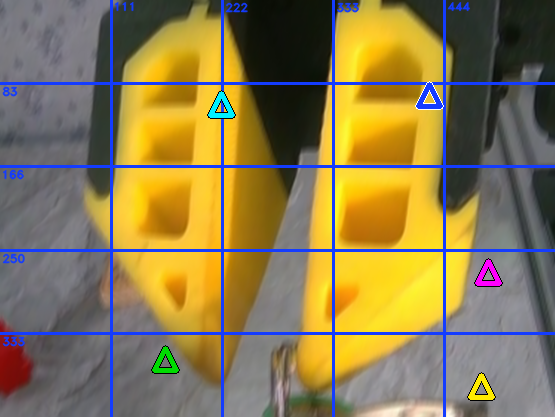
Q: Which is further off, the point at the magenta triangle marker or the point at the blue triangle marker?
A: The point at the magenta triangle marker.
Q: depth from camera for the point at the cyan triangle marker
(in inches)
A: 4.2 inches.
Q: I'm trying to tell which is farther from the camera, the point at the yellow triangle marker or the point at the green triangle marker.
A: The point at the green triangle marker.
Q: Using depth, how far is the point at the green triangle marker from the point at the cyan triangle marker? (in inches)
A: 11.4 inches.
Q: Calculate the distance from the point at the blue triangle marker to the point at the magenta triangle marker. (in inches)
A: 13.0 inches.
